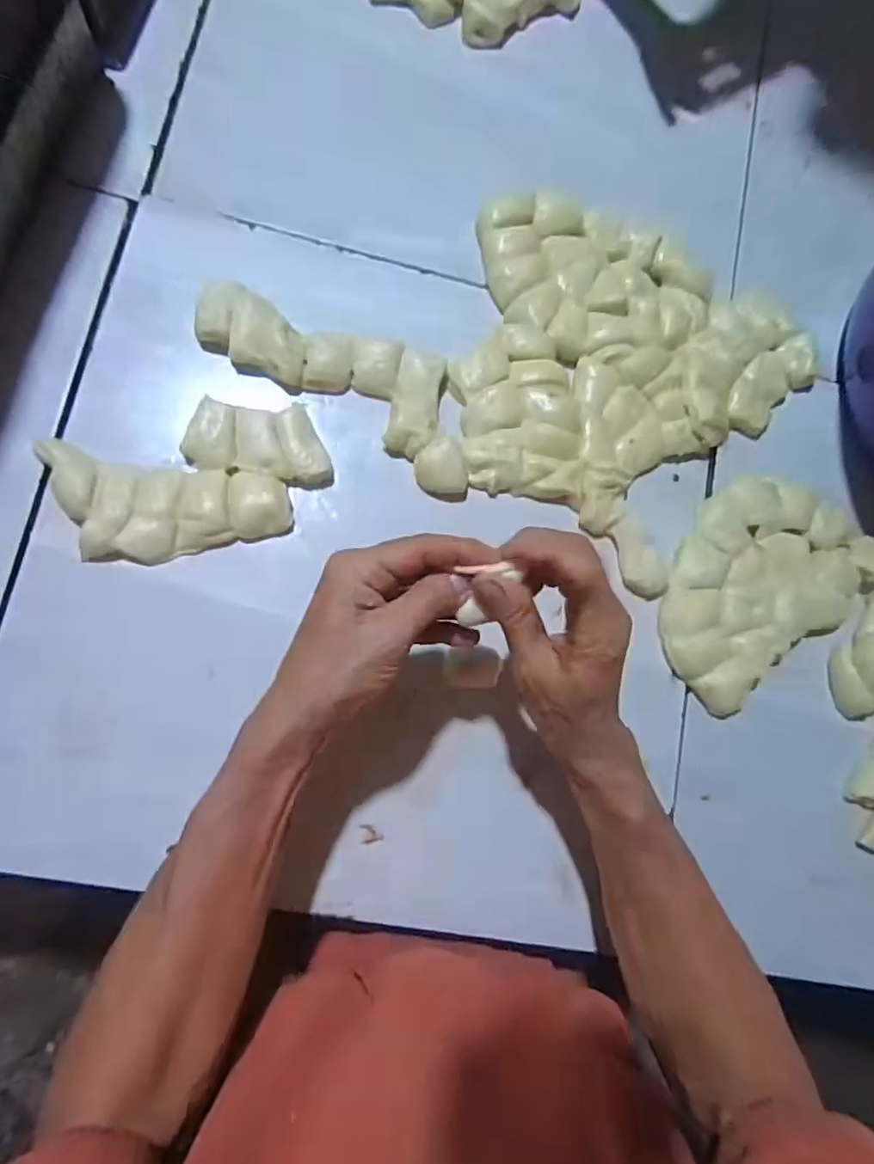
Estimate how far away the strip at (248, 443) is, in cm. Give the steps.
Edge pixels: (182, 438), (333, 467)
Actual size ~ 11.3 cm
Apparent size = sqrt((333 - 182)**2 + (467 - 438)**2) = 154 px
Focal length ~ 590 px
Depth = focal length * actual size / apparent size = 590 * 11.3 / 154 = 43.3 cm
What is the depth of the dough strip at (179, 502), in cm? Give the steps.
Edge pixels: (49, 488), (291, 529)
Actual size ~ 17.4 cm
Apparent size = sqrt((291 - 49)**2 + (529 - 488)**2) = 245 px
Depth = focal length * actual size / apparent size = 590 * 17.4 / 245 = 41.9 cm
